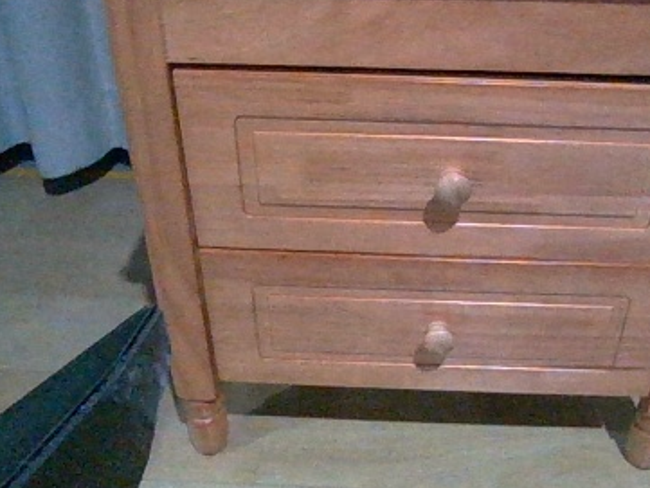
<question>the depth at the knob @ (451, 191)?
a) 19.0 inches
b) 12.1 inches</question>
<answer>a) 19.0 inches</answer>
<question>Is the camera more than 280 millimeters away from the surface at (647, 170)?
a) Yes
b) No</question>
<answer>a) Yes</answer>
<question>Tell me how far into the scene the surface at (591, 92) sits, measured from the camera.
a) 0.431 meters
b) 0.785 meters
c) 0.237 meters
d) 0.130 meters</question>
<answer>a) 0.431 meters</answer>
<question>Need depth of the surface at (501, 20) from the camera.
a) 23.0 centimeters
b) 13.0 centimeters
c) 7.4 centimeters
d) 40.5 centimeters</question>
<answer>d) 40.5 centimeters</answer>
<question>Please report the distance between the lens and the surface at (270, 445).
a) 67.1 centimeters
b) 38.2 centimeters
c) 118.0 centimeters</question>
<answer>a) 67.1 centimeters</answer>
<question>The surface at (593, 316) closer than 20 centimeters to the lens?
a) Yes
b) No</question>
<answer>b) No</answer>
